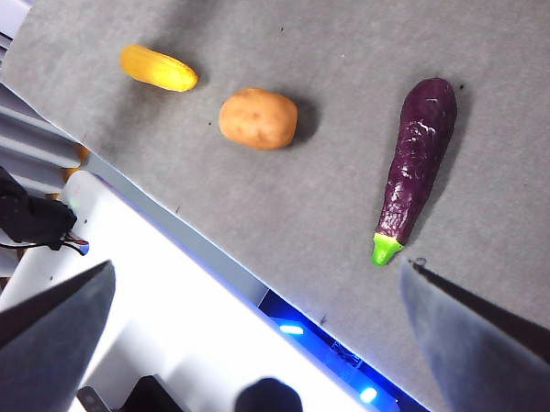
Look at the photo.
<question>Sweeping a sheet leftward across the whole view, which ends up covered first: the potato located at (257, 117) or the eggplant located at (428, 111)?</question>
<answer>The eggplant.</answer>
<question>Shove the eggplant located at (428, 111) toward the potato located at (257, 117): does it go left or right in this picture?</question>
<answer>Left.</answer>
